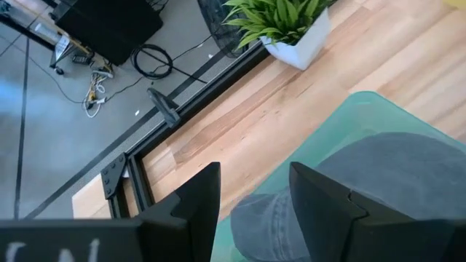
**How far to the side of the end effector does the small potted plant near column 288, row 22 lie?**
Approximately 0.051 m right.

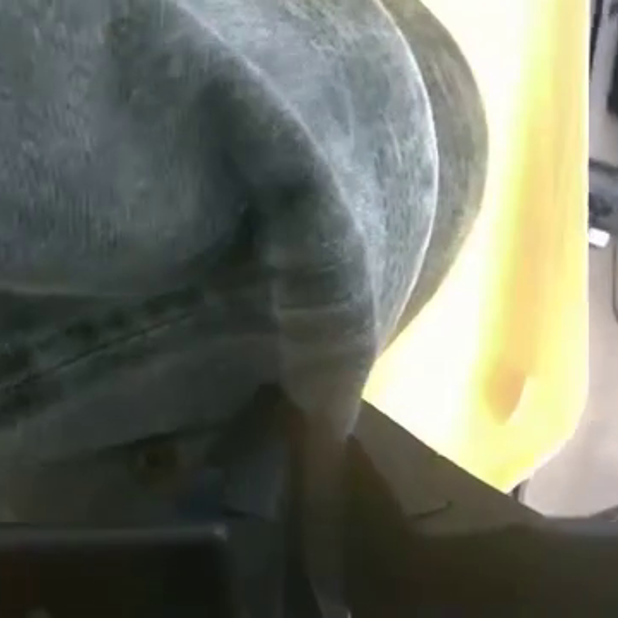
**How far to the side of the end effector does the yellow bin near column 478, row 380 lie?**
Approximately 0.071 m right.

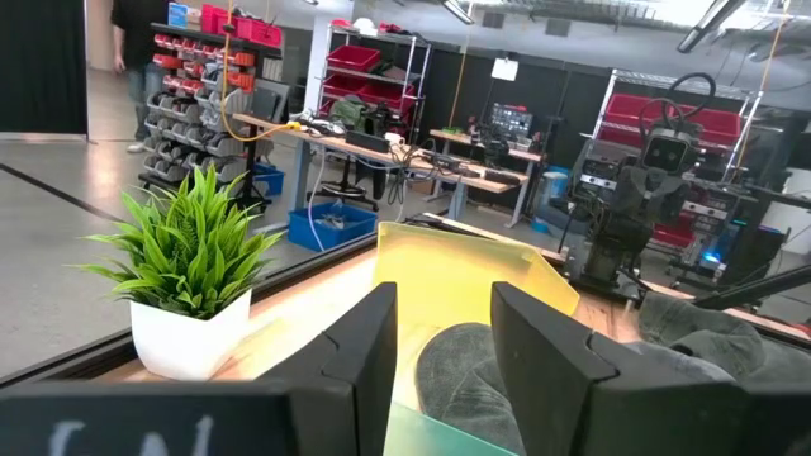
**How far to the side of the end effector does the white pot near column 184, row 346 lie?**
Approximately 0.186 m left.

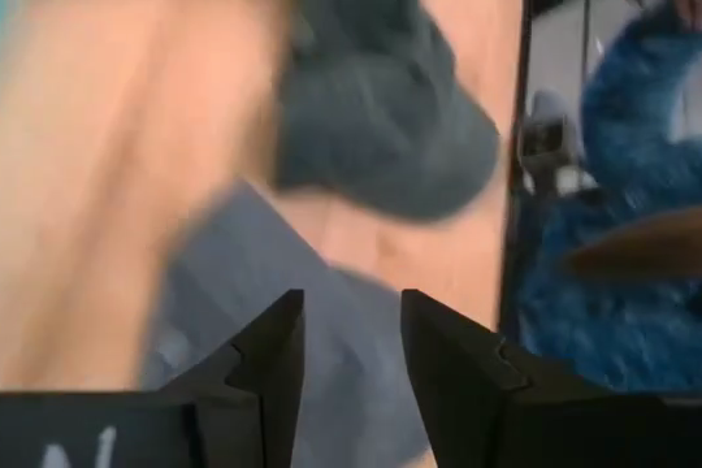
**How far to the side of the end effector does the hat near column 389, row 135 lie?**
Approximately 0.041 m right.

